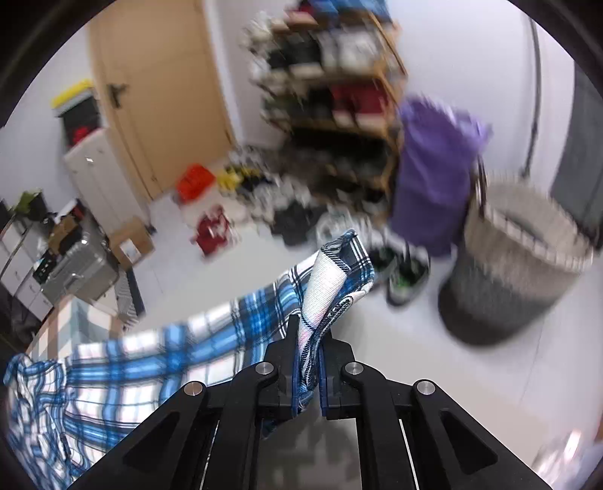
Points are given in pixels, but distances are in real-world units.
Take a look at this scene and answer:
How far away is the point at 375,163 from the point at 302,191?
40.5cm

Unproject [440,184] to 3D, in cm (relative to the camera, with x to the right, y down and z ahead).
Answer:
(38.6, -22.8, 57.9)

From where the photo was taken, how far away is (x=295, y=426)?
0.177 m

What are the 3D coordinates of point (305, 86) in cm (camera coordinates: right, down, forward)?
(-1.5, -70.6, 74.0)

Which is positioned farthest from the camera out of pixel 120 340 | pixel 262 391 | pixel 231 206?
pixel 231 206

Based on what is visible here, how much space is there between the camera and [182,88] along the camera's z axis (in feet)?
3.670

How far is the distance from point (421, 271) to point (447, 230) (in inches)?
6.67

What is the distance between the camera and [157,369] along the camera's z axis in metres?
0.171

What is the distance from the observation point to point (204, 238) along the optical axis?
2.952 feet

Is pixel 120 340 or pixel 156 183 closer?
pixel 120 340

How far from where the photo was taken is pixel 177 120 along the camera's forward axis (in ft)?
4.096

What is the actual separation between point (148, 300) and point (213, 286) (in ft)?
2.869

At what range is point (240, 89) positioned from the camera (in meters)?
1.265

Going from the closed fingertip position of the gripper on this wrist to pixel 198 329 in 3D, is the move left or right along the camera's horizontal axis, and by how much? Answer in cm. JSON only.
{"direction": "left", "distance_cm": 10.1}

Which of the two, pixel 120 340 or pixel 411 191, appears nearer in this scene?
pixel 120 340

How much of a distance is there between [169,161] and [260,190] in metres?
0.955

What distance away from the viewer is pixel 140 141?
44.75 inches

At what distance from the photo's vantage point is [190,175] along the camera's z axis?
4.200 feet

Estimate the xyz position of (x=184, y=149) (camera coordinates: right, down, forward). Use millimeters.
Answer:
(-939, -846, 1421)

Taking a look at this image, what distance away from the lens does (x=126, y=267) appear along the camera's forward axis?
952 mm

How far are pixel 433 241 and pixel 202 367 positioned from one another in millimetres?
775

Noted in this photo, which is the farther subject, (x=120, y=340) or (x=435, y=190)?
(x=435, y=190)

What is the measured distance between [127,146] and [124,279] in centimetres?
94.1

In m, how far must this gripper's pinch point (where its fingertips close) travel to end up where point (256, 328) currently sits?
0.071

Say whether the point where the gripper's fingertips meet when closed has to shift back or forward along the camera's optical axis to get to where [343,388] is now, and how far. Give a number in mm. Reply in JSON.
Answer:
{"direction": "back", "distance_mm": 57}

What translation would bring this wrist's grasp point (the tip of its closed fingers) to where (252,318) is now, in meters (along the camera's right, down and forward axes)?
(-0.048, 0.010, 0.057)

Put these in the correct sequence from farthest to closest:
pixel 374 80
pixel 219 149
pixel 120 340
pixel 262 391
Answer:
pixel 219 149, pixel 374 80, pixel 120 340, pixel 262 391
